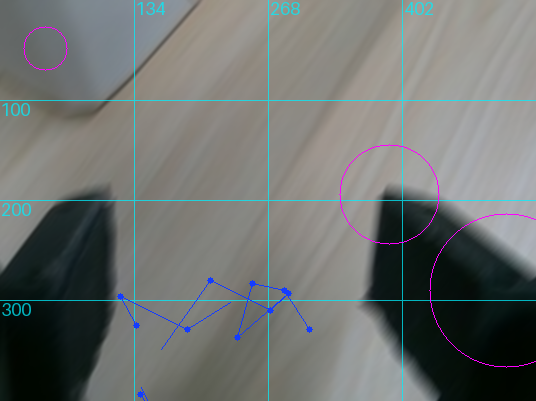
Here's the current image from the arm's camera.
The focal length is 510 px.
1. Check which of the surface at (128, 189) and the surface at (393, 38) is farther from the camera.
the surface at (393, 38)
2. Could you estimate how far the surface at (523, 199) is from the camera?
191 mm
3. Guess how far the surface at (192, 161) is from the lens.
180 mm
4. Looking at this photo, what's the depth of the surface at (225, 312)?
163 mm
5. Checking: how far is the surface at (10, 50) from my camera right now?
153 mm
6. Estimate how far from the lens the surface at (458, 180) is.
190 mm
